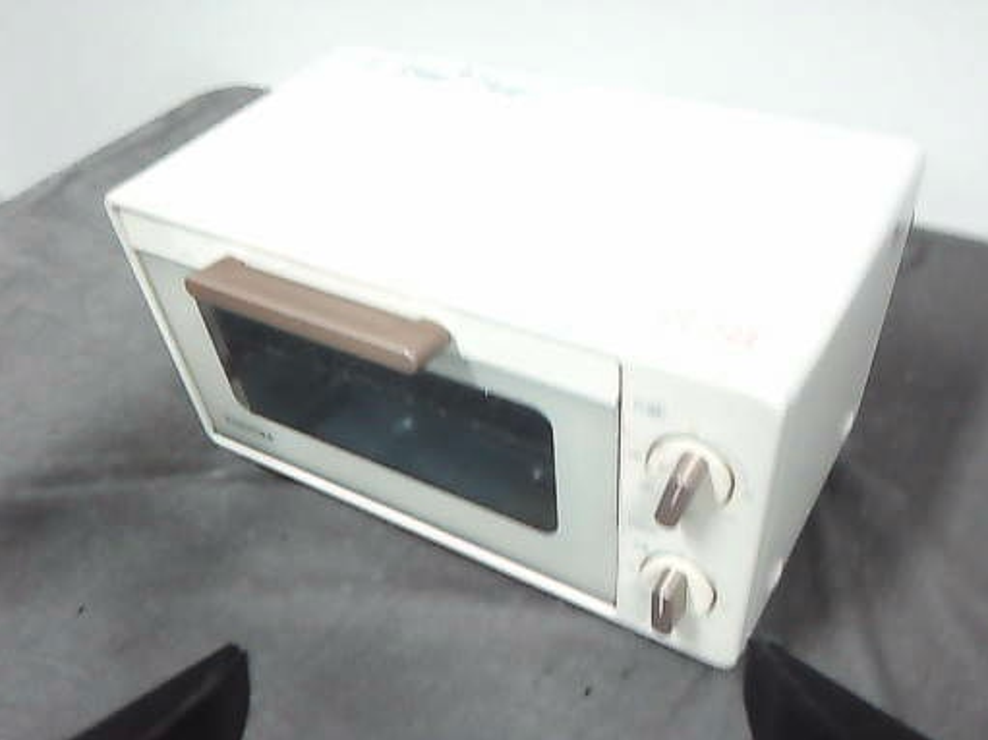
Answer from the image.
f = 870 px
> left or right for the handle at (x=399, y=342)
For the handle at (x=399, y=342), it's left.
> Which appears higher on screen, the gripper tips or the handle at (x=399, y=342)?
In the shot, the handle at (x=399, y=342) appears higher than the gripper tips.
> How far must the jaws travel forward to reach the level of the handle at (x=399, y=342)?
About 10.4in, forward only.
